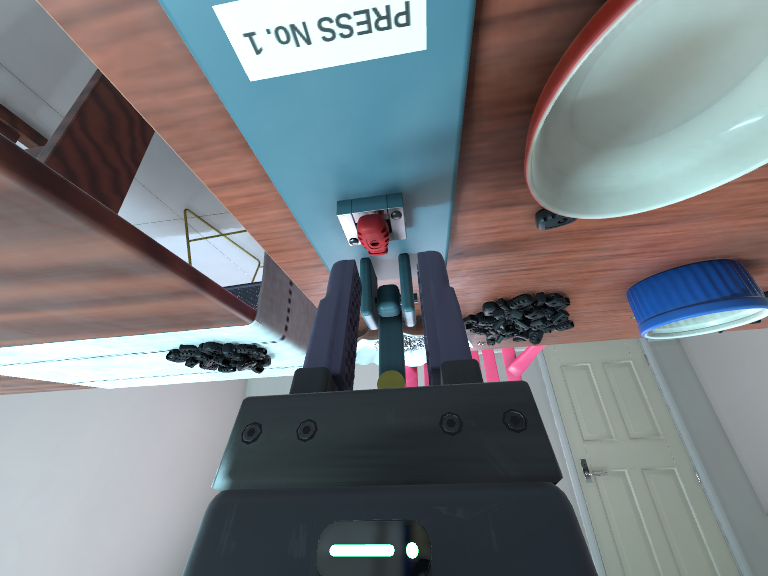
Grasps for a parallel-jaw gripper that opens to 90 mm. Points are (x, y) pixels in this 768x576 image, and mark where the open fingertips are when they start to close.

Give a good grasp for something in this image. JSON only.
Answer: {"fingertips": [[323, 227], [425, 214]]}

